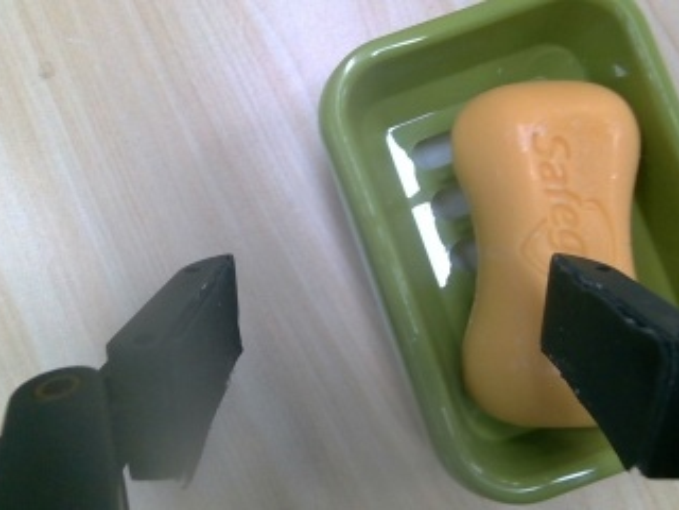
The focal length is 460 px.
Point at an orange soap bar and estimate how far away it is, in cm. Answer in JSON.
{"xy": [544, 132], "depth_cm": 11.6}
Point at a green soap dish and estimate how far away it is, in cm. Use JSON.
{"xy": [404, 83], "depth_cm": 14.1}
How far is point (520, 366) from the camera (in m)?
0.117
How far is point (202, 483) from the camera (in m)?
0.153
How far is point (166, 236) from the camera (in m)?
0.159
